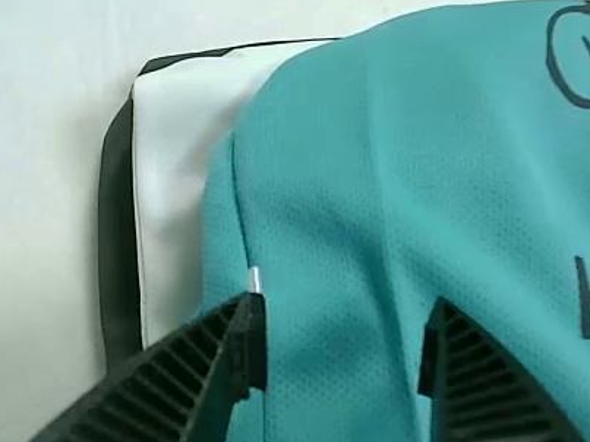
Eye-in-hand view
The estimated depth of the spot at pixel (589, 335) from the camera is 0.140 m.
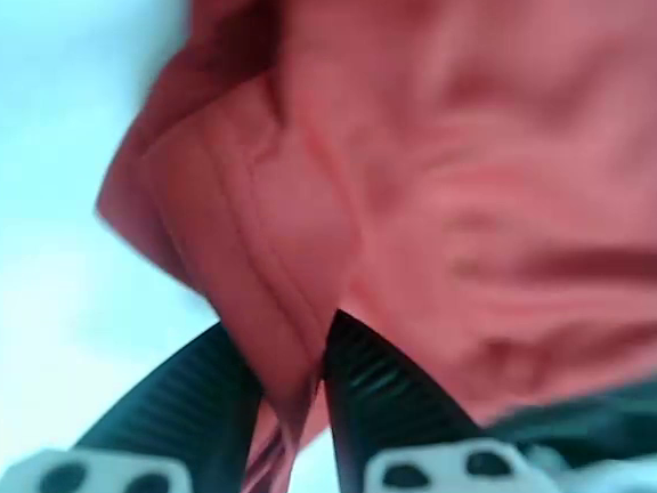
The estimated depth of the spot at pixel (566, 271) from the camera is 0.161 m.
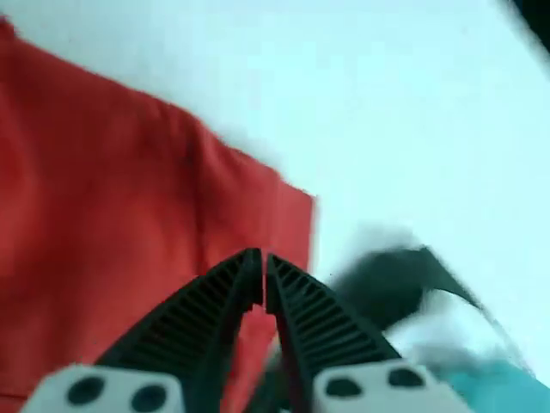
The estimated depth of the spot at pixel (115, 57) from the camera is 0.166 m.
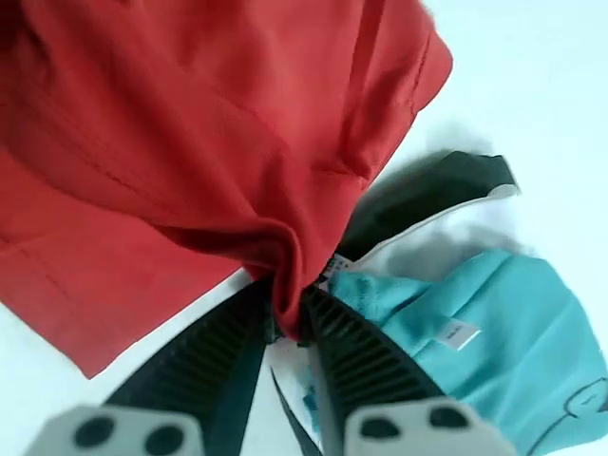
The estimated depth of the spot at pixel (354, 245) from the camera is 0.220 m.
